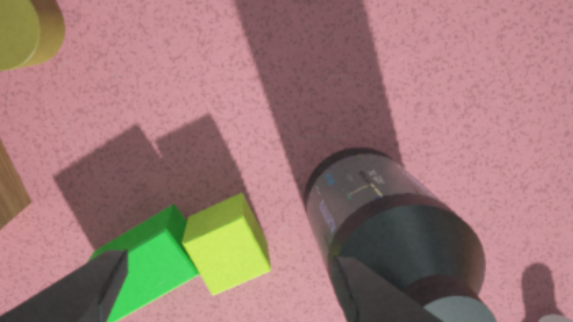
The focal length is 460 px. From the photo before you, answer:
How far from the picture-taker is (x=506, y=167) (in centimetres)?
27.7

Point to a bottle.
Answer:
(400,237)

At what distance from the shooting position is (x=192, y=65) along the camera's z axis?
24.2 centimetres

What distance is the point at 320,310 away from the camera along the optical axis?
0.293 m

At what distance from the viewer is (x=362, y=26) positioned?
246 millimetres

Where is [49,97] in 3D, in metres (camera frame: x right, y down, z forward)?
(-0.129, -0.035, 0.238)

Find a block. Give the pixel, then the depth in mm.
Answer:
[151, 261], 233 mm

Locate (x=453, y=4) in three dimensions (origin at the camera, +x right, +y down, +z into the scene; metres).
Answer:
(0.086, -0.081, 0.248)

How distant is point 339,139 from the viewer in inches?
10.32

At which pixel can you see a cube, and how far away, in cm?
(226, 245), 23.6 cm

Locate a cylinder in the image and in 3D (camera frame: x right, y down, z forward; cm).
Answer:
[6,23], at (-12.7, -6.2, 19.5)

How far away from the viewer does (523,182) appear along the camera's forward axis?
0.923ft

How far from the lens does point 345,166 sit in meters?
0.239

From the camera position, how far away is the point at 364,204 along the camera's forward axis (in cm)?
19.4
